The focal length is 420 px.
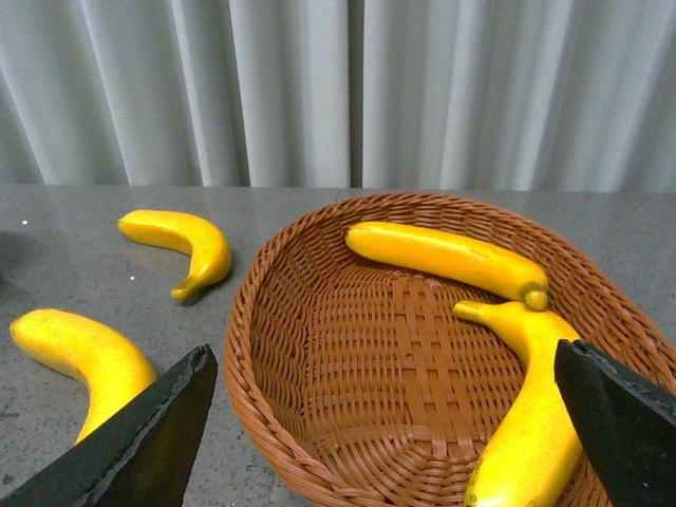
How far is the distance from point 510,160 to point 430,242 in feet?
1.16

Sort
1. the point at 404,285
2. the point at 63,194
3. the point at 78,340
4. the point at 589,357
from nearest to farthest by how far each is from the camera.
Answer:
1. the point at 589,357
2. the point at 78,340
3. the point at 404,285
4. the point at 63,194

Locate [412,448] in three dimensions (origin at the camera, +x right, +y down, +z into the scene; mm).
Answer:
(43, 111, 246)

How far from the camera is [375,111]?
60.3cm

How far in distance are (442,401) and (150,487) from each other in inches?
9.00

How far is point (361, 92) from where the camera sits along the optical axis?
60.4cm

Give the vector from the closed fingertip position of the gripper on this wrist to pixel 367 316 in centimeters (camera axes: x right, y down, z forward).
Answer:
(1.6, 2.6, 25.0)

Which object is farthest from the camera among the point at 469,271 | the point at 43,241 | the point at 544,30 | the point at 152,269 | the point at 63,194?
the point at 63,194

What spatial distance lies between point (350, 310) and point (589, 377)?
0.27m

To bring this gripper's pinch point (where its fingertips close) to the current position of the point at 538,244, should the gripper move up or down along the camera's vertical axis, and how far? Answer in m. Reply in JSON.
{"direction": "up", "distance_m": 0.035}

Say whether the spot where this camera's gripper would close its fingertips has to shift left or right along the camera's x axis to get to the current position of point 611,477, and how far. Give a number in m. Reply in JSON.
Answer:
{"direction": "right", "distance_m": 0.048}

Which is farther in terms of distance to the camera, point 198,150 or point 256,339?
point 198,150

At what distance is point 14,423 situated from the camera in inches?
10.87

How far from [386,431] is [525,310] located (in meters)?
0.14

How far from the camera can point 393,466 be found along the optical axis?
0.772ft

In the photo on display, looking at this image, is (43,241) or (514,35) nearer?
(43,241)

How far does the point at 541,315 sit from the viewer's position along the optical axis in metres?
0.31

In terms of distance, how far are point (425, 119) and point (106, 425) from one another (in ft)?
2.05

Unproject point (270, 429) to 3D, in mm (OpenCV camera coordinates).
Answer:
(-31, 78, 191)

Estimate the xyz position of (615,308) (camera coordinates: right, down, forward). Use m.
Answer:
(0.182, 0.033, 0.275)

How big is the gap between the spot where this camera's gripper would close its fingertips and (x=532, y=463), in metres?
0.15

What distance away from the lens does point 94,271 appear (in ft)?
1.44

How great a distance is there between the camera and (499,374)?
0.30 m

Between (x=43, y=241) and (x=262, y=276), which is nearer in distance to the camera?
(x=262, y=276)

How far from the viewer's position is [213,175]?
65.8cm

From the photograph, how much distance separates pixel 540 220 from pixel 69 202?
0.66m

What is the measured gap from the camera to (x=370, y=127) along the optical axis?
24.33 inches
